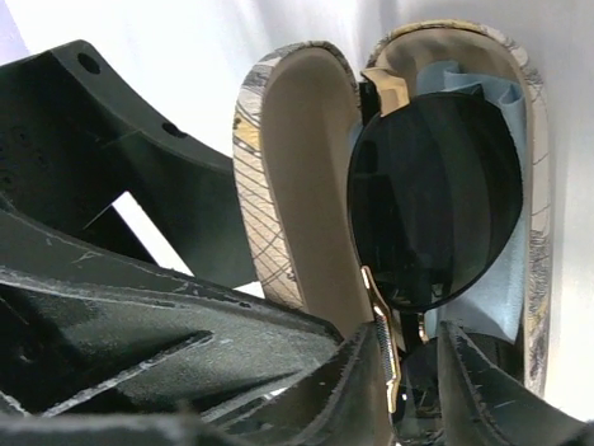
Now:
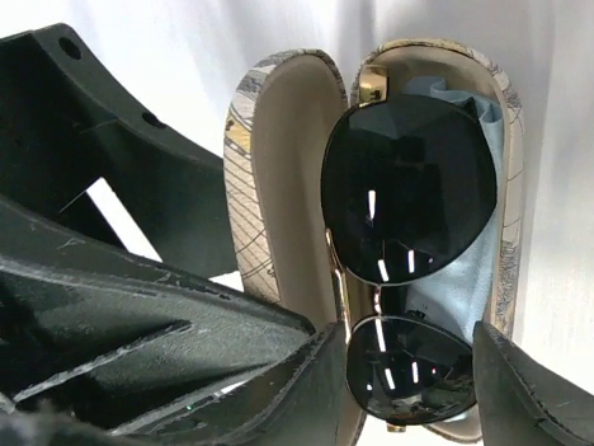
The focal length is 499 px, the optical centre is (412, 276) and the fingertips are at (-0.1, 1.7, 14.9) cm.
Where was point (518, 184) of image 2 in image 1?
[544, 168]
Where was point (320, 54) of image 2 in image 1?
[327, 46]
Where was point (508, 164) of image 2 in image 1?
[532, 147]
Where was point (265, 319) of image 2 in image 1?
[288, 326]
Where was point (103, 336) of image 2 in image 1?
[126, 350]
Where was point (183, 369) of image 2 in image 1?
[208, 381]
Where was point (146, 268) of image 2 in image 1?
[163, 279]
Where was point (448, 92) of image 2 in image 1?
[463, 75]
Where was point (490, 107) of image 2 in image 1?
[510, 86]
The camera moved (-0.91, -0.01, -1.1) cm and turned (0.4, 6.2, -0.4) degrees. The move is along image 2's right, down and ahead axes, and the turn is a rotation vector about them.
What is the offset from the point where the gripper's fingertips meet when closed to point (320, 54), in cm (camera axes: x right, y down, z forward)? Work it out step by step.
Match in image 1: (327, 46)
Lens distortion: small
With the camera's turn undone = (327, 46) rotated by (-0.4, -6.2, 0.4) degrees = (272, 44)
Shift in x = 272 − 320 = -48 px
Pixels from centre = 272 − 412 = -140 px
Depth = (focal length × move right − pixels from centre × move ahead) ÷ shift = (499 × (-0.91) − (-140) × (-1.1)) ÷ (-48) = (-454.09 − 154) ÷ (-48) = -608.09 ÷ (-48) = 12.7 cm
Right of the camera = (x − centre x) × depth ÷ focal length = (320 − 412) × 12.7 ÷ 499 = -2.3 cm
Down from the camera = (y − centre y) × depth ÷ focal length = (54 − 276) × 12.7 ÷ 499 = -5.7 cm
From the fingertips = (right, down, depth) − fingertips = (-2.3, -5.7, 12.7) − (-0.1, 1.7, 14.9) = (-2.2, -7.4, -2.2) cm
Between the fingers? no
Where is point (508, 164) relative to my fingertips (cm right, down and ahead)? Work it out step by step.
Match in image 1: (532, 147)
Lens distortion: small
With the camera's turn undone = (532, 147) rotated by (-0.4, -6.2, 0.4) degrees = (477, 154)
Shift in x = 477 − 508 = -31 px
Pixels from centre = 477 − 412 = 65 px
Depth = (focal length × move right − pixels from centre × move ahead) ÷ shift = (499 × (-0.91) − 65 × (-1.1)) ÷ (-31) = (-454.09 − (-71.5)) ÷ (-31) = -382.59 ÷ (-31) = 12.3 cm
Right of the camera = (x − centre x) × depth ÷ focal length = (508 − 412) × 12.3 ÷ 499 = 2.4 cm
Down from the camera = (y − centre y) × depth ÷ focal length = (164 − 276) × 12.3 ÷ 499 = -2.8 cm
From the fingertips = (right, down, depth) − fingertips = (2.4, -2.8, 12.3) − (-0.1, 1.7, 14.9) = (2.5, -4.5, -2.6) cm
Between the fingers? no
